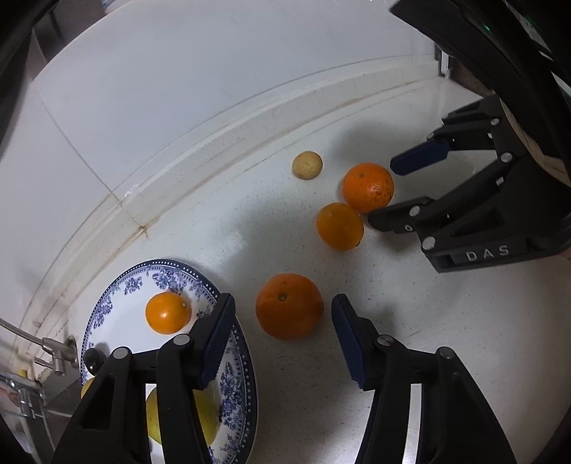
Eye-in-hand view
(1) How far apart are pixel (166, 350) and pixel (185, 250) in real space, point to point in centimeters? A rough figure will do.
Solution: 14
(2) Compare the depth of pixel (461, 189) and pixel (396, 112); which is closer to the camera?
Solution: pixel (461, 189)
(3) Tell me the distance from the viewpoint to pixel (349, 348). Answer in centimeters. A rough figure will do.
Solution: 8
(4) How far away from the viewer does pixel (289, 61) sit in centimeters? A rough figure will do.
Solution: 20
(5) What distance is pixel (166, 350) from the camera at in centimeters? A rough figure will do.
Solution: 7
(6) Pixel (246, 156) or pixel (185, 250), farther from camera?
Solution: pixel (246, 156)
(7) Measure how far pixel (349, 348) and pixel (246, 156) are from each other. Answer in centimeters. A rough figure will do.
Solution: 24
